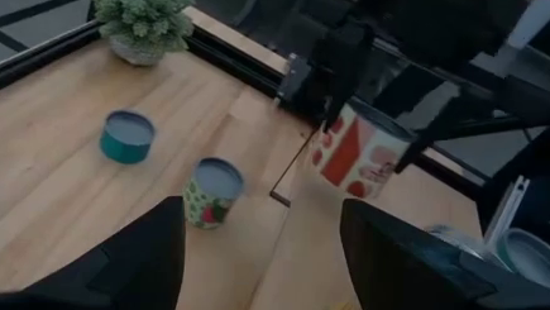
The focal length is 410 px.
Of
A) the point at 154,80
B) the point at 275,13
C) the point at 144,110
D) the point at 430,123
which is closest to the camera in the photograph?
the point at 430,123

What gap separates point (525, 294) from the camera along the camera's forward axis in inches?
2.53

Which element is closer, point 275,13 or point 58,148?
point 58,148

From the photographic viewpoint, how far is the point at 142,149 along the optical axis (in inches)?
19.22

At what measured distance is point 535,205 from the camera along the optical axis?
2.474 feet

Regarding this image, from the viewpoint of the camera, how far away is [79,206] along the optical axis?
1.364ft

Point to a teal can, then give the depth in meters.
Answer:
(128, 136), 0.487 meters

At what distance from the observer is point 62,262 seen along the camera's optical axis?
36.4 cm

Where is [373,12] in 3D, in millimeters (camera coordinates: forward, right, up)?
(313, 73, 107)

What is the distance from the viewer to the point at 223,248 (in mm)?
468

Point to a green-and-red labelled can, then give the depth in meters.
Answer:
[211, 192], 0.445 meters

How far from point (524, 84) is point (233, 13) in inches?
129.84

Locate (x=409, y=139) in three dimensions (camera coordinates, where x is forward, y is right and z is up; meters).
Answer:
(0.318, 0.100, 0.012)

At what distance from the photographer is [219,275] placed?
439 mm

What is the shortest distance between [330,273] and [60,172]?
1.035 feet

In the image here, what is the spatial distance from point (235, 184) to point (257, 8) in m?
3.290

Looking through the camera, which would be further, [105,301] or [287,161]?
[287,161]

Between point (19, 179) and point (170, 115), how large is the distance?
24.0 cm

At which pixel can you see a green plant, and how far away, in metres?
[147, 5], 0.565 metres

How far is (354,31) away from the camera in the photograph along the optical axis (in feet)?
1.035
